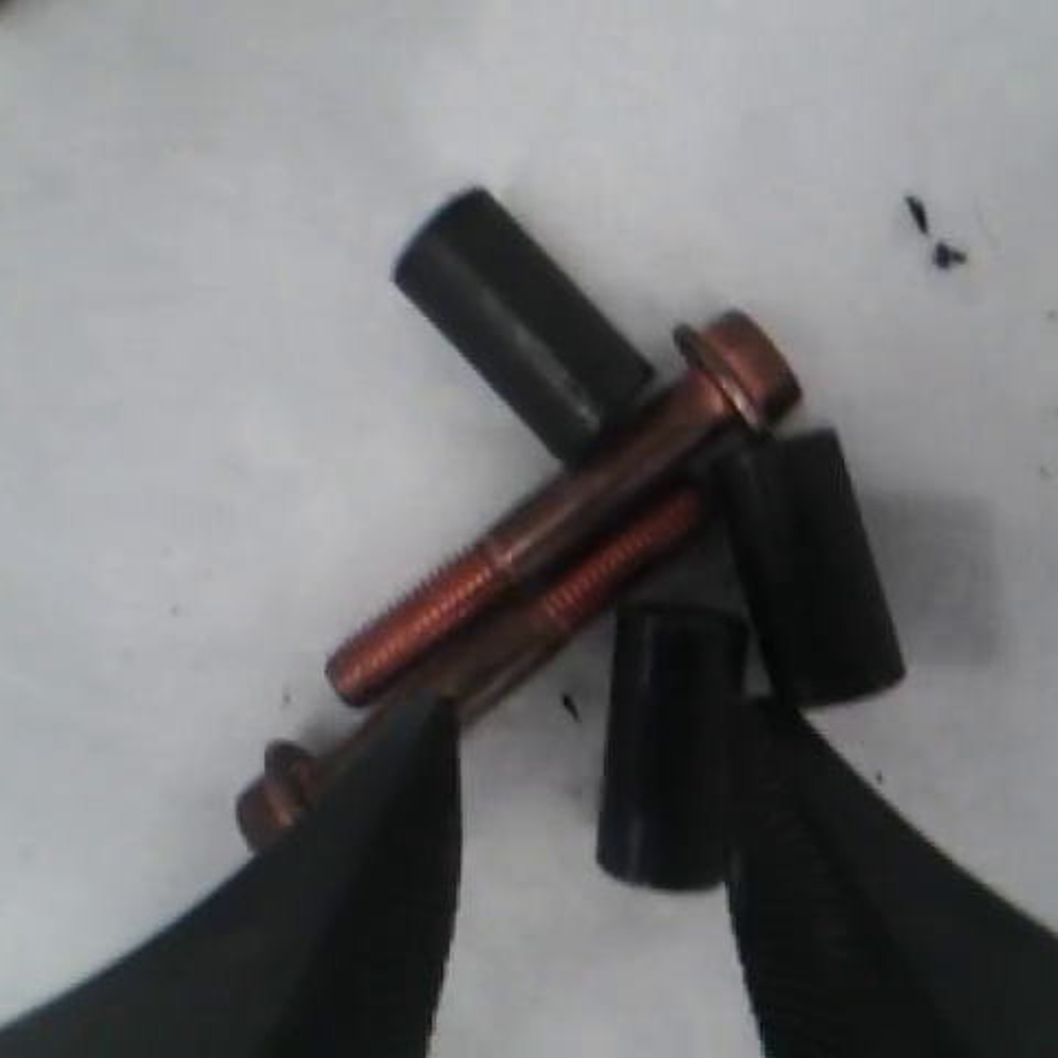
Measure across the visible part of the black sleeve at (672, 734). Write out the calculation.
True size ≈ 3.6 cm
Edges: (658, 888), (685, 605)
Size in the image = sqrt((685 - 658)^2 + (888 - 605)^2) = 284 px
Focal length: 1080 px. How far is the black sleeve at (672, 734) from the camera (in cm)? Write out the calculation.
Depth = focal length * true size / size in the image = 1080 * 3.6 / 284 = 13.7 cm
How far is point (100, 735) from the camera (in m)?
0.15
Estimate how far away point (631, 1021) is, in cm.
15.4
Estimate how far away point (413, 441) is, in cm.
15.4
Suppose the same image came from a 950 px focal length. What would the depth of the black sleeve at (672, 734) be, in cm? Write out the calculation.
Depth = focal length * true size / size in the image = 950 * 3.6 / 284 = 12.0 cm
